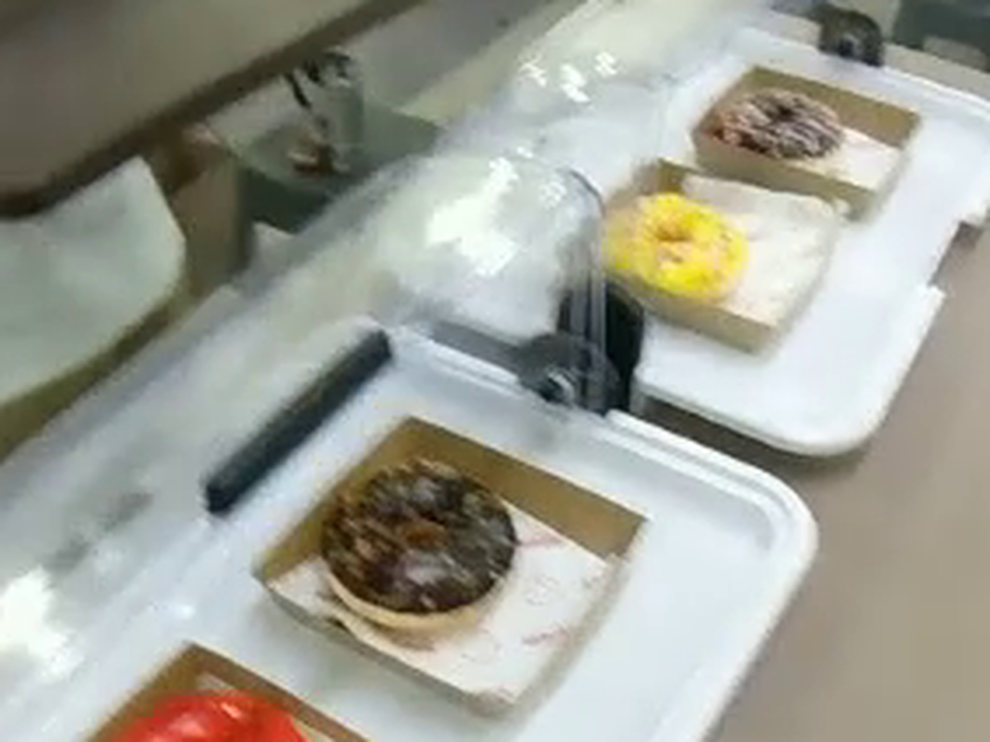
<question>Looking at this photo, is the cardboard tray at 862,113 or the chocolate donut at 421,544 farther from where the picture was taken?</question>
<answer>The cardboard tray is further.</answer>
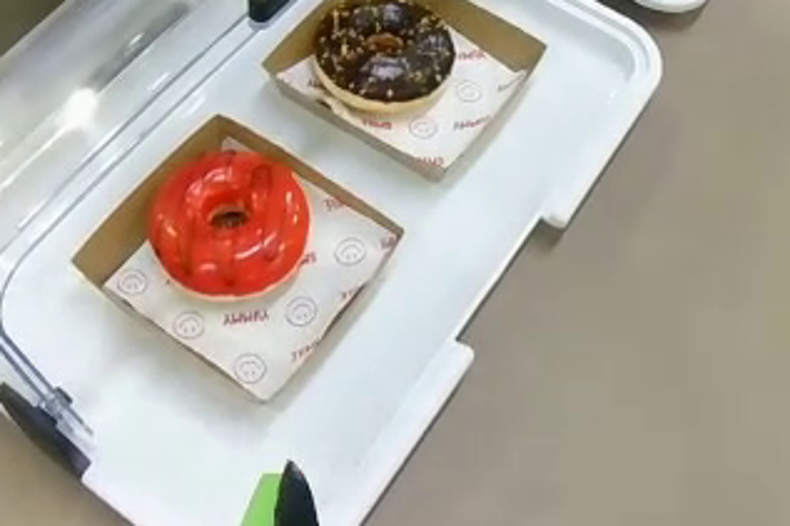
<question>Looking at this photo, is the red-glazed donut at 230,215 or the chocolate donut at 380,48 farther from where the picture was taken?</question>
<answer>The chocolate donut is further.</answer>
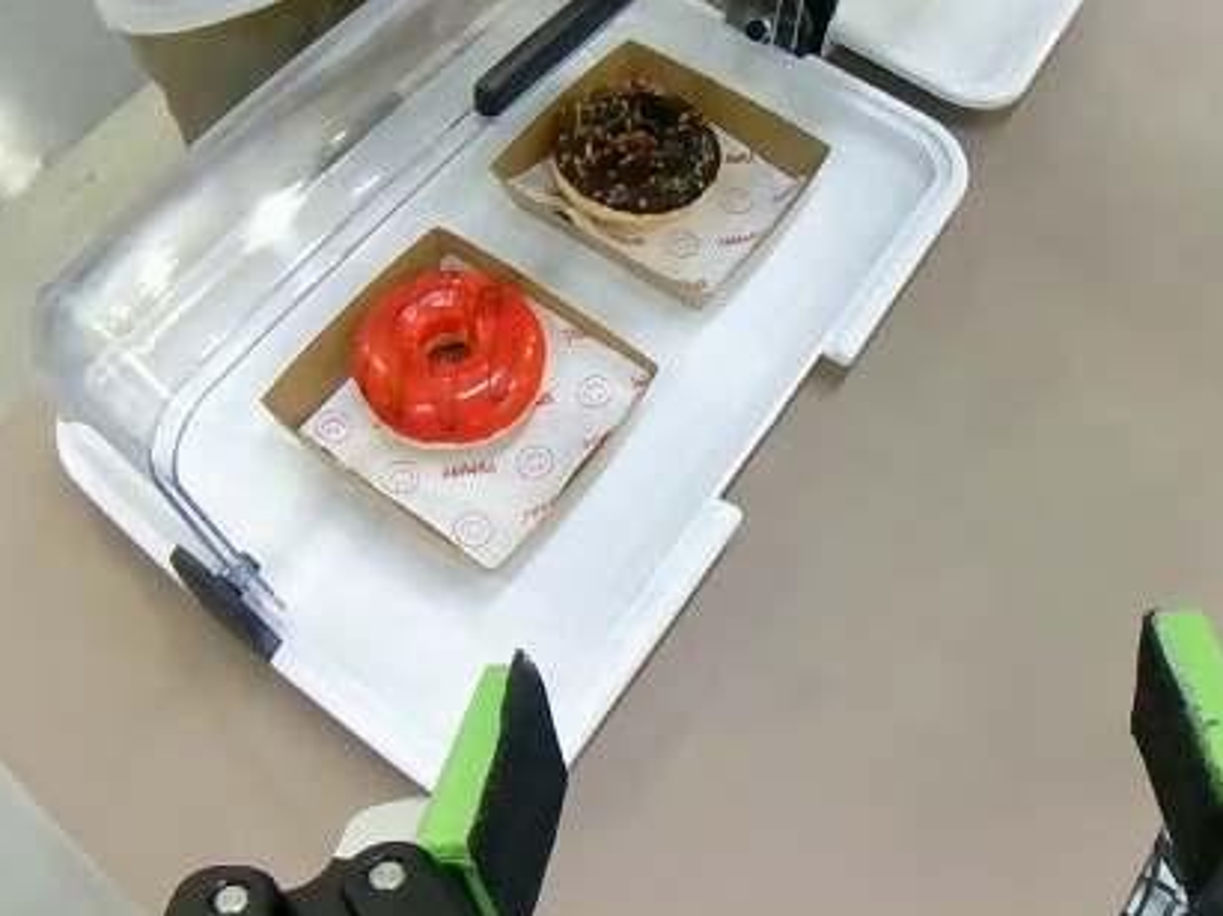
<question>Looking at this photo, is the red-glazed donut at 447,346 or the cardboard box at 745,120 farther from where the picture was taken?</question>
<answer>The cardboard box is further.</answer>
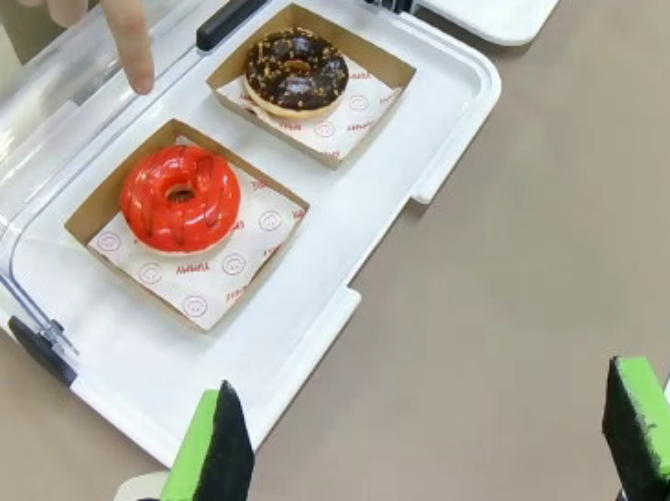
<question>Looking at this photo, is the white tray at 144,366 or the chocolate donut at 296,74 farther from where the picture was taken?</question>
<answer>The chocolate donut is further.</answer>
